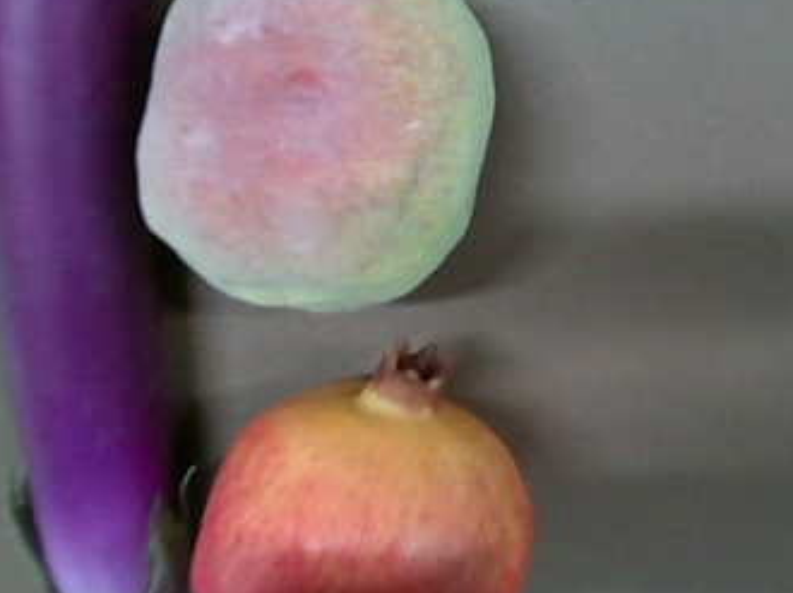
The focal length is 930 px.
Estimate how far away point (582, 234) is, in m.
0.234
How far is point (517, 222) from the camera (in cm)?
23.5
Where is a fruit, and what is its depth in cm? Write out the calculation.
Position in the image: (320, 102)
Edge pixels: (151, 87), (483, 155)
Size in pixels = √((483 - 151)² + (155 - 87)²) = 339 px
True size ≈ 6.5 cm
Depth = focal length · true size / size in pixels = 930 · 6.5 / 339 = 17.8 cm
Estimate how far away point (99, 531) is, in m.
0.225
